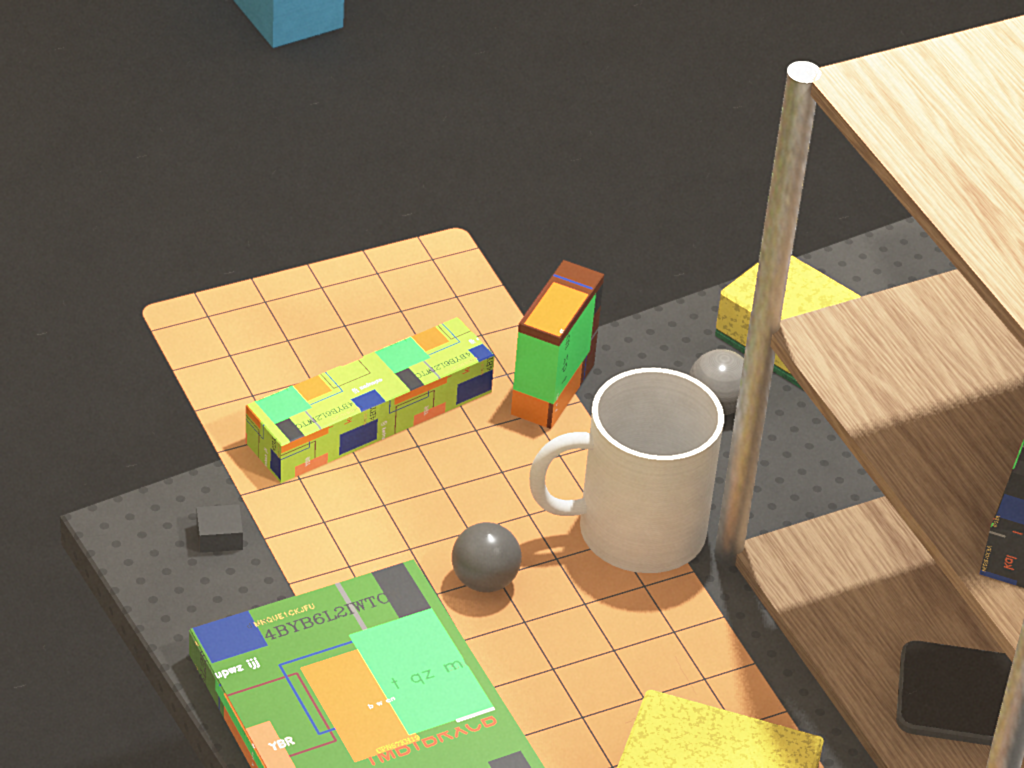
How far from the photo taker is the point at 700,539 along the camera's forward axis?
1.980 metres

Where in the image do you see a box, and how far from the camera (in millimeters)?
[556,344], 2010 millimeters

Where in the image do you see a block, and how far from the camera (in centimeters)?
[219,528], 195.8 centimeters

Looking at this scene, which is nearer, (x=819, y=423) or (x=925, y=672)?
(x=925, y=672)

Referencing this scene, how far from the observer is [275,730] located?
72.22 inches

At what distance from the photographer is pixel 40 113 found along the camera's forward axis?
3.323 metres

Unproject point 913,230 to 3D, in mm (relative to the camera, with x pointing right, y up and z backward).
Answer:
(280, 107, -2229)

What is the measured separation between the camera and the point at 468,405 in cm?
207.2

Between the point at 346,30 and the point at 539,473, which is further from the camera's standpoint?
the point at 346,30

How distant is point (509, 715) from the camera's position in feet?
6.081

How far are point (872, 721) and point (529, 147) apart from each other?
60.12 inches

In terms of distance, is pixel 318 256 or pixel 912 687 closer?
pixel 912 687

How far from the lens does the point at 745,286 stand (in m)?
2.113

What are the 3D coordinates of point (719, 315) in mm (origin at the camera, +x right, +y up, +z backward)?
(138, 45, -2122)

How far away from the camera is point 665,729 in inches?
72.75

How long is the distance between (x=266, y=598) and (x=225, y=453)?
127mm

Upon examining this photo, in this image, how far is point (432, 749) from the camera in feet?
6.009

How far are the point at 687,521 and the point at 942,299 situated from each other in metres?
0.210

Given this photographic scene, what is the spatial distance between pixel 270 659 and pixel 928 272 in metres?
0.587
